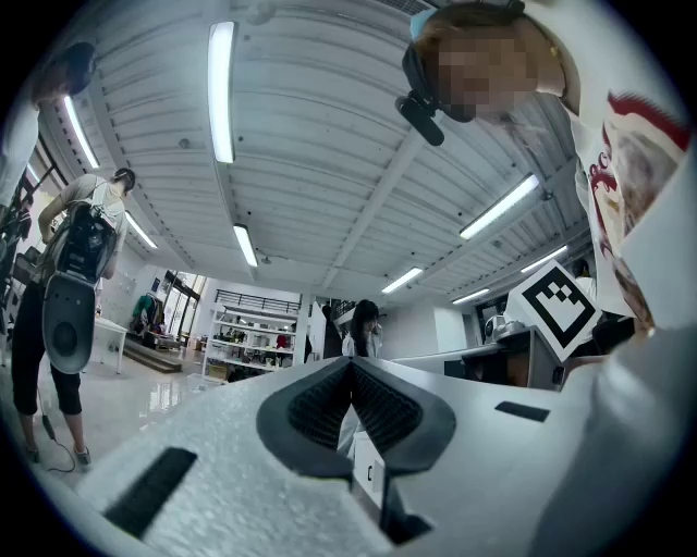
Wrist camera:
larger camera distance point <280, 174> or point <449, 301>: point <449, 301>
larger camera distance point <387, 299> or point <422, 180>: point <387, 299>
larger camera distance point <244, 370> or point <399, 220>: point <244, 370>
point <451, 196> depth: 1.96 metres
